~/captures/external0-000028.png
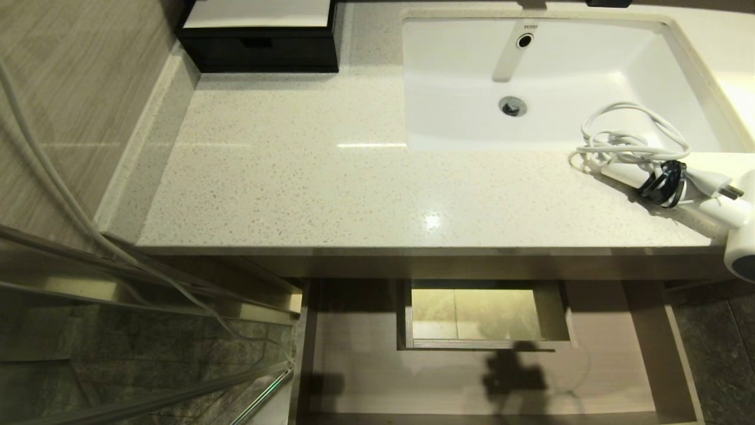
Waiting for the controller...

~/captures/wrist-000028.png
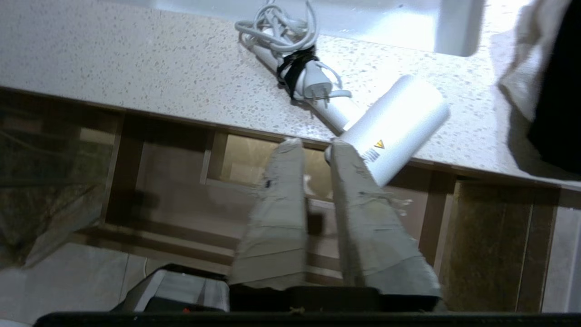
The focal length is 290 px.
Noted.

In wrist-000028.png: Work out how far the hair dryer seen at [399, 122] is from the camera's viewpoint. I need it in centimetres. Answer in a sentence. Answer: The camera is separated from the hair dryer seen at [399, 122] by 32.3 centimetres.
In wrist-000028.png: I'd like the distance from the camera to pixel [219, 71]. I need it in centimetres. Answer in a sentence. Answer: The estimated depth of pixel [219, 71] from the camera is 37.2 centimetres.
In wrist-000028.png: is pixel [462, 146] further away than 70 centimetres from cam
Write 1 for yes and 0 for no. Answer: 0
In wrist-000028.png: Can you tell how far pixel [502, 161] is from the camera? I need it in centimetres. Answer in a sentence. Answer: The image puts pixel [502, 161] at a depth of 36.8 centimetres.
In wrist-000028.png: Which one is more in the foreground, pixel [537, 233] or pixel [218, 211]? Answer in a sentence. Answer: Of pixel [537, 233] and pixel [218, 211], the shallower in depth is pixel [537, 233].
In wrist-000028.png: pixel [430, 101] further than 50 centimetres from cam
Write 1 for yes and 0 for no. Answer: 0
